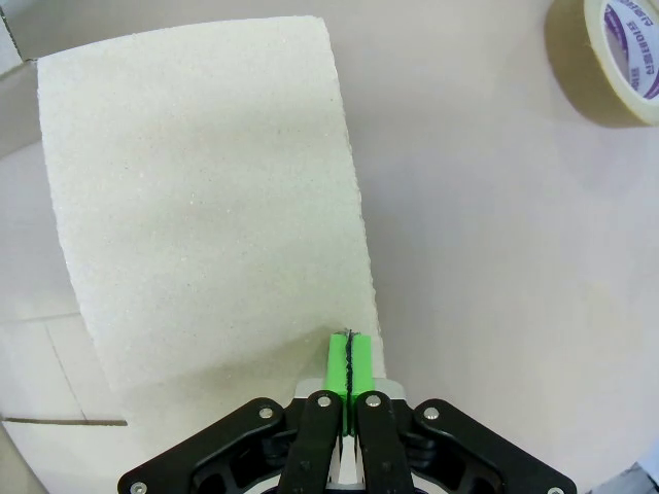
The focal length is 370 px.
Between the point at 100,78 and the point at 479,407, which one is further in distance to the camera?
the point at 479,407

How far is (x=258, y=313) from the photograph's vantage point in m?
0.14

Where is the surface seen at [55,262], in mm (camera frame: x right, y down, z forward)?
(-194, 6, 213)

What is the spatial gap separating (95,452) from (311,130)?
0.31m

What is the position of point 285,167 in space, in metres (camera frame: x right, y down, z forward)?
(-0.016, -0.033, 0.136)

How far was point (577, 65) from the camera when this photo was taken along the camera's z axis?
0.602 ft

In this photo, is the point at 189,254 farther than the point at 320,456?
Yes

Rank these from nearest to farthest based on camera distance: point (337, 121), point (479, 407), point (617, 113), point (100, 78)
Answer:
point (100, 78), point (337, 121), point (617, 113), point (479, 407)

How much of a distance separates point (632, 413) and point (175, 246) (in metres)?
0.45

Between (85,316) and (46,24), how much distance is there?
0.759ft

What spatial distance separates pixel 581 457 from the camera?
0.28 m

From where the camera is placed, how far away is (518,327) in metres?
0.24

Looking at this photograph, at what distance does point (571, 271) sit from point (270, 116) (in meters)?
0.24

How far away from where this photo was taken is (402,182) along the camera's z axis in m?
0.22

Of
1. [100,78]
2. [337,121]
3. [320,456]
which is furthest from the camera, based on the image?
[337,121]

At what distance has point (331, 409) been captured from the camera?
100 millimetres

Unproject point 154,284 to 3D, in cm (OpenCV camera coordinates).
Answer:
(-6.1, 1.0, 12.1)

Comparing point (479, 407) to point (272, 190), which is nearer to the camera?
point (272, 190)

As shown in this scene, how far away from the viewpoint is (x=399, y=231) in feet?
0.74

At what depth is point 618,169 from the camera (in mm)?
225

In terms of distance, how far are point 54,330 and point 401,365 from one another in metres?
0.26

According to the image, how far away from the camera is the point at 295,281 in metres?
0.14

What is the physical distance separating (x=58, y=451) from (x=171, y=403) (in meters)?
0.25
